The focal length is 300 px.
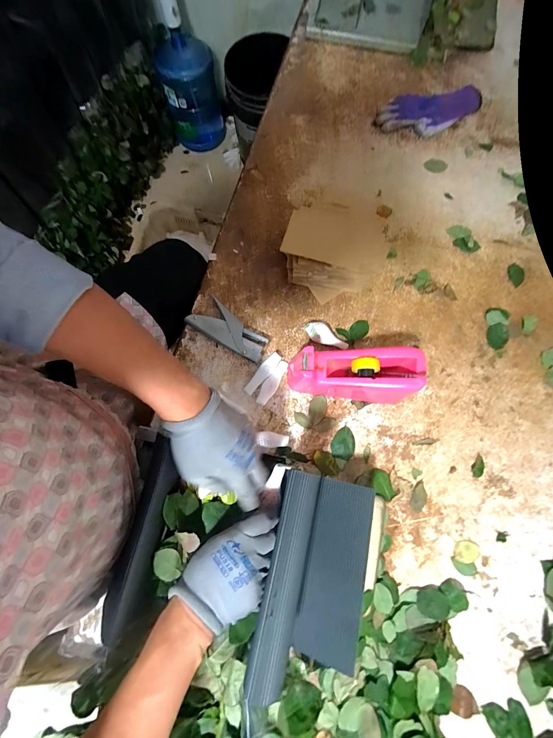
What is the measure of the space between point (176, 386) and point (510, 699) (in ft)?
2.159

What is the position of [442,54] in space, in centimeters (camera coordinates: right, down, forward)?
(38.7, -73.2, 69.5)

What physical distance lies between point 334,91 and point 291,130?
16.5cm

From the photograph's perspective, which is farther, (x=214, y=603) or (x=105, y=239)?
(x=105, y=239)

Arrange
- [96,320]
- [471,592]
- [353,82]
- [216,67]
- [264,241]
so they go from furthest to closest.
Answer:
[216,67] → [353,82] → [264,241] → [471,592] → [96,320]

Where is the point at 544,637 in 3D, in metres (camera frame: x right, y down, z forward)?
(0.406, 0.406, 0.453)

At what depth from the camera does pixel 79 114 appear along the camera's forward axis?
1.087 metres

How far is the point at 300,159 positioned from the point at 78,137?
3.385 feet

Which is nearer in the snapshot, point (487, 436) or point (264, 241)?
point (487, 436)

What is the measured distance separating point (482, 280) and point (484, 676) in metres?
0.653

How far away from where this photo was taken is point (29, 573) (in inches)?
8.21

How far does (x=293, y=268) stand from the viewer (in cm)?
53.5

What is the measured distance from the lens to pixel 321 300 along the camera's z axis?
0.572 m

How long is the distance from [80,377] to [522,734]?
814mm

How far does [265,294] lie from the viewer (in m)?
0.582

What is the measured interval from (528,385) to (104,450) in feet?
2.221

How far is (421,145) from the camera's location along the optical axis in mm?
655

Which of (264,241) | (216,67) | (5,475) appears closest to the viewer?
(5,475)

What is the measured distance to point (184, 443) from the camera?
12.65 inches

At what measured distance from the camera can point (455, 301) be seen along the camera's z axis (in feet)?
1.857

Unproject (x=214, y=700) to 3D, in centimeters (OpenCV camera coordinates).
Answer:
(-7.5, 40.1, 36.2)

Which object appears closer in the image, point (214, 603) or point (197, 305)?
point (214, 603)

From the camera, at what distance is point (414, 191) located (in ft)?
2.073
